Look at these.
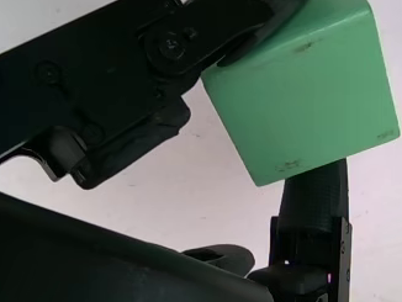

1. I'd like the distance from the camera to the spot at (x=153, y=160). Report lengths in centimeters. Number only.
34.3
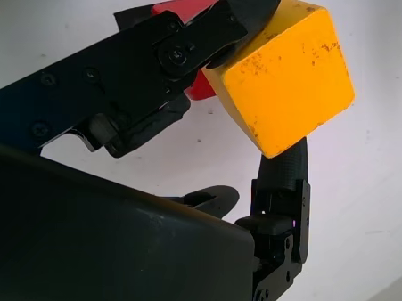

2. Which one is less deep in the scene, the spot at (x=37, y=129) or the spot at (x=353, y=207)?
spot at (x=37, y=129)
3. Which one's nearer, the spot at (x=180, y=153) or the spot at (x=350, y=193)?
spot at (x=180, y=153)
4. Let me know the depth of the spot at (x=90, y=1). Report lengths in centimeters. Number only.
20.2
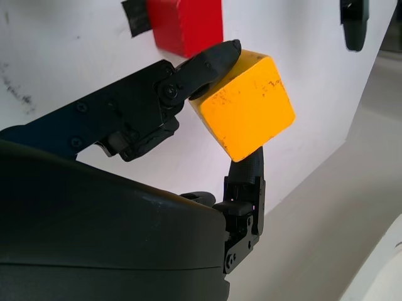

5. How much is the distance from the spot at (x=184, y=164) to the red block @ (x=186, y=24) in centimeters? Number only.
21.0
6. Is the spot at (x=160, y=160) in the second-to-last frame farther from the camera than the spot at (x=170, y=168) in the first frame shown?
No.
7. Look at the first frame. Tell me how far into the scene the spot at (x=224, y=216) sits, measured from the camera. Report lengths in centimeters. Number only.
39.2
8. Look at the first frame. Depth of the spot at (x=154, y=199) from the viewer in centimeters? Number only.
36.9
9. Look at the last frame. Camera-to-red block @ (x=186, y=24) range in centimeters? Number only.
19.8
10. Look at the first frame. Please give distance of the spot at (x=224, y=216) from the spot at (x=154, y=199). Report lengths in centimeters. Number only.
6.0
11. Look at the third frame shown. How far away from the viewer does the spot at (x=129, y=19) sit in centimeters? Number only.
21.7
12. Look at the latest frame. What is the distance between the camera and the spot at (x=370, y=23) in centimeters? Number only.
56.2
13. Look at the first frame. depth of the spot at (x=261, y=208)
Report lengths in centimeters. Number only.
39.1
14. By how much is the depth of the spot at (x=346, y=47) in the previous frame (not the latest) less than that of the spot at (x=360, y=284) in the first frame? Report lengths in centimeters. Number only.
18.3
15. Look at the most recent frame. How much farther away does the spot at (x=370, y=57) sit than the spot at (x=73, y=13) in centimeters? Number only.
48.1
